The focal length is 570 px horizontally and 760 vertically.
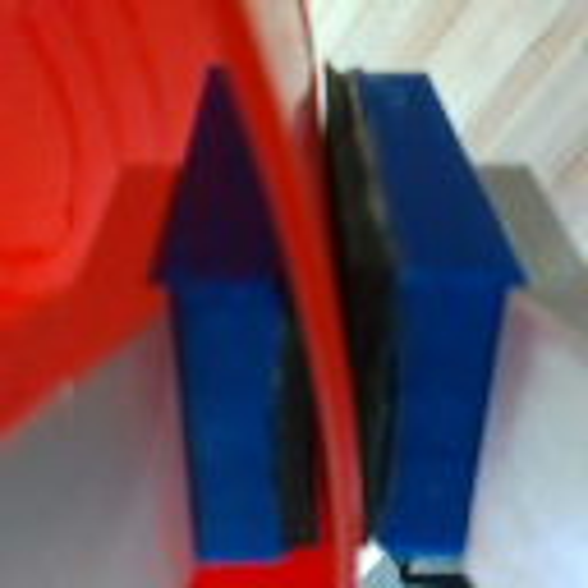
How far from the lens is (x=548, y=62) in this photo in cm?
59.0

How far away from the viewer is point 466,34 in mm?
573

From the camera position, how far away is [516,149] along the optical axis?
0.62m

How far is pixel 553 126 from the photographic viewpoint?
616 mm

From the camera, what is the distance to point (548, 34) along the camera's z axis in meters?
0.58

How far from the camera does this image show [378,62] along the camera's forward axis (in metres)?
0.58

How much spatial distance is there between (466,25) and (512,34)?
49 millimetres

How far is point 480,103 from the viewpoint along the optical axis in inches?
23.62

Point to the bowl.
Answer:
(94, 254)

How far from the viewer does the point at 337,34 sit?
1.883ft

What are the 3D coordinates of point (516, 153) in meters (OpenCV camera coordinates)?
(0.242, -0.113, 0.623)

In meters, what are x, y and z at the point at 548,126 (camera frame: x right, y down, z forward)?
(0.273, -0.134, 0.615)
